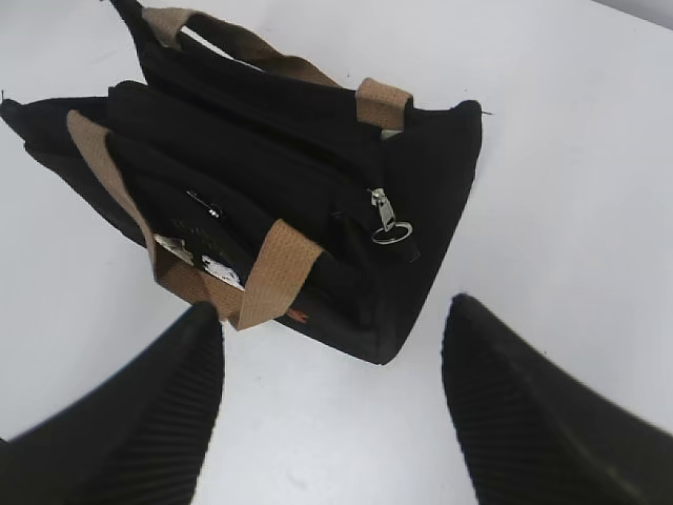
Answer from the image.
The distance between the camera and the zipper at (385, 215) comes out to 25.6 centimetres.
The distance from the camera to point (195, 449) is 10.0 centimetres.
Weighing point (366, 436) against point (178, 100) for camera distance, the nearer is point (178, 100).
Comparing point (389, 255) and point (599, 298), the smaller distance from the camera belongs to point (389, 255).
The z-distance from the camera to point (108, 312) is 44.8 centimetres.
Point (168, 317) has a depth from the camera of 44.1 centimetres.
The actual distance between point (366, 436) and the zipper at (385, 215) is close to 21.8 centimetres.
